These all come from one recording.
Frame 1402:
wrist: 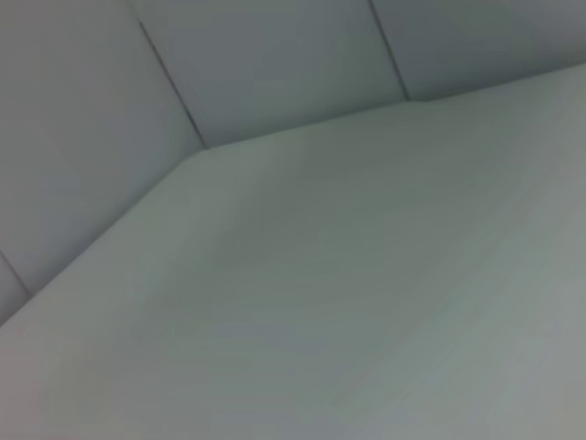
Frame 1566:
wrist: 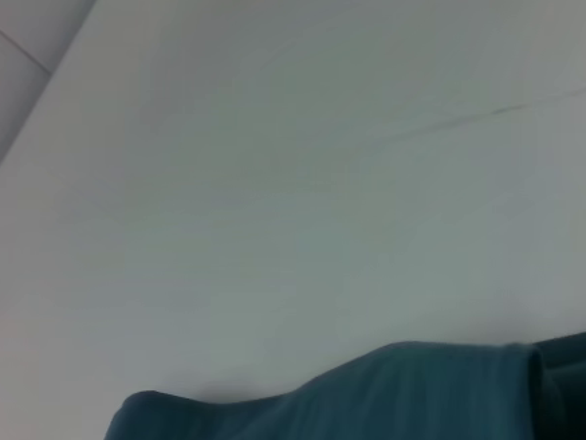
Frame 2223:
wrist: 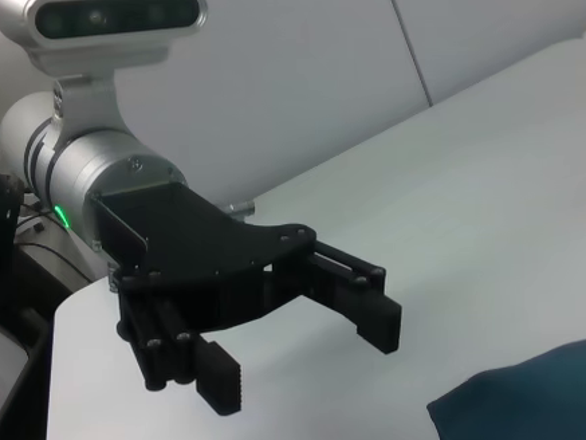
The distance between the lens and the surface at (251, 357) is 56 cm.
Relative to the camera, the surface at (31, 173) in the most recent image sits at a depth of 43 cm.
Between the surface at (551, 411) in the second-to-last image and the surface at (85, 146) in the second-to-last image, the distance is 53 cm.
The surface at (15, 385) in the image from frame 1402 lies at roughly 82 cm from the camera.
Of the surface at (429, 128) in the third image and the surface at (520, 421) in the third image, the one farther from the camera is the surface at (429, 128) in the third image.
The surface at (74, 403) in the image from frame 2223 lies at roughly 62 cm from the camera.
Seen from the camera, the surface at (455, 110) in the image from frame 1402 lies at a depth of 93 cm.
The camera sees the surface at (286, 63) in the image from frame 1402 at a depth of 110 cm.
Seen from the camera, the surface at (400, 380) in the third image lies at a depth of 47 cm.
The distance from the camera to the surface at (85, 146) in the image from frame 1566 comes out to 71 cm.
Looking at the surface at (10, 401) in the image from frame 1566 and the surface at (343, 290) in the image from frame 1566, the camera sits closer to the surface at (343, 290) in the image from frame 1566.
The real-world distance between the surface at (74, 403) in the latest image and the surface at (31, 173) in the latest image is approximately 25 cm.
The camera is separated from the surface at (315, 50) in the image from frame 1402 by 106 cm.
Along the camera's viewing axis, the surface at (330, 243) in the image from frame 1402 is 78 cm out.
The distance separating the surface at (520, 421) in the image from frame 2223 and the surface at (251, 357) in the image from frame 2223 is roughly 22 cm.
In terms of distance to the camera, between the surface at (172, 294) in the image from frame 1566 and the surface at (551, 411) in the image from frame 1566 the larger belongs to the surface at (172, 294) in the image from frame 1566.
